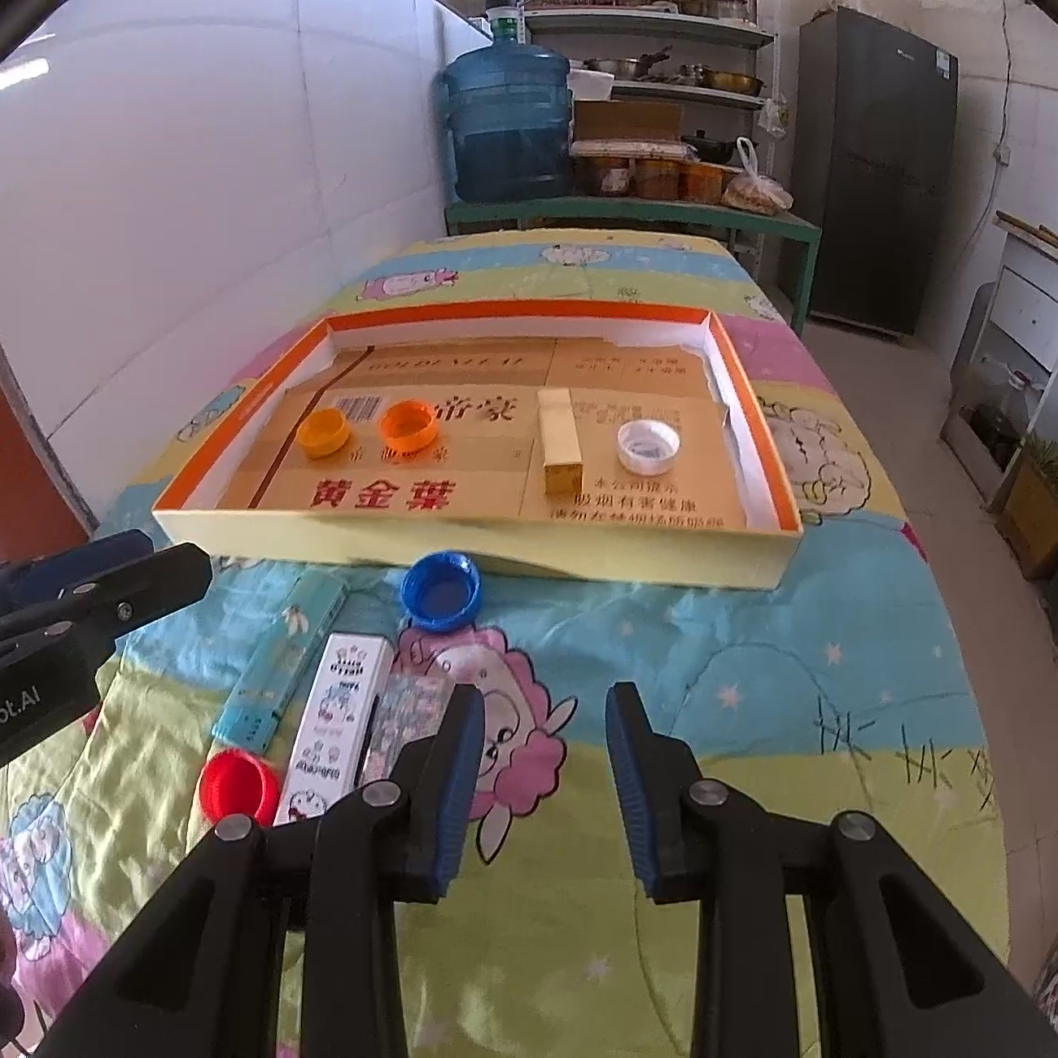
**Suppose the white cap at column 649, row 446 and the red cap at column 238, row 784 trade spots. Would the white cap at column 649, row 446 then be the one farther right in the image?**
no

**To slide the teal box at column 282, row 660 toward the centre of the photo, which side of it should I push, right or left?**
left

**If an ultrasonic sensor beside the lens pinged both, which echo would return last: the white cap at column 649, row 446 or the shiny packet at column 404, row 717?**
the white cap

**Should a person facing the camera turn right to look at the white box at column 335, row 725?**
yes

